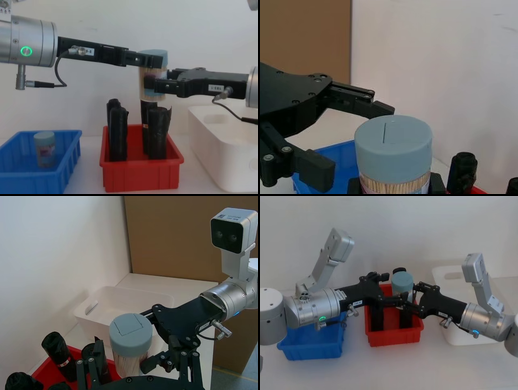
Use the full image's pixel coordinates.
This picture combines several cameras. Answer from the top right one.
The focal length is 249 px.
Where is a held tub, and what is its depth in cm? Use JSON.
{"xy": [394, 164], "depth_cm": 13.0}
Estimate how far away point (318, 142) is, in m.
0.69
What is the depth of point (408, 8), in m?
0.65
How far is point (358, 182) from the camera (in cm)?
15.3
